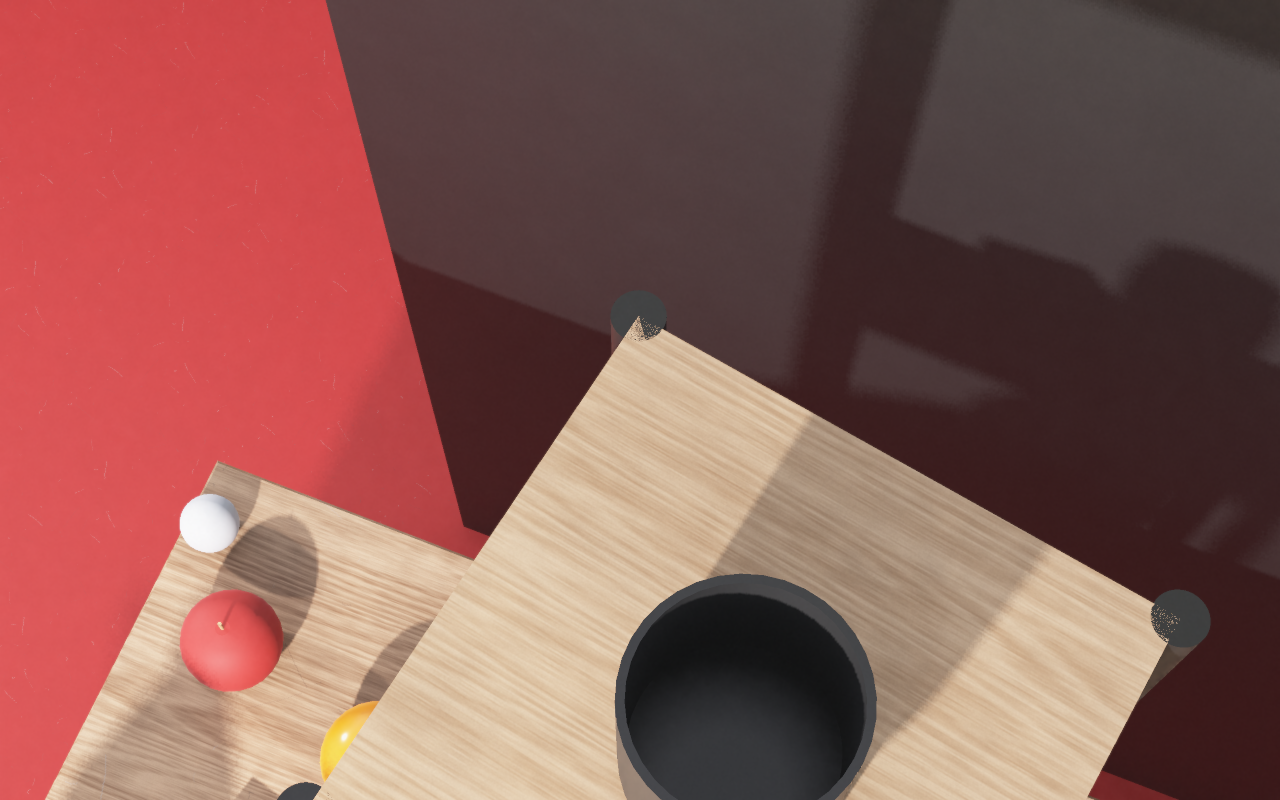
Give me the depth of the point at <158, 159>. approximately 2.48 m
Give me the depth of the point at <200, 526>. approximately 1.30 m
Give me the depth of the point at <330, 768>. approximately 1.22 m
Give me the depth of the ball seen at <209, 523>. approximately 1.30 m
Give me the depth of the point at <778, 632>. approximately 0.64 m
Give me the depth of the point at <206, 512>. approximately 1.30 m
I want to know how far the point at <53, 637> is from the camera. approximately 2.25 m
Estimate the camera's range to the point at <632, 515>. approximately 0.69 m
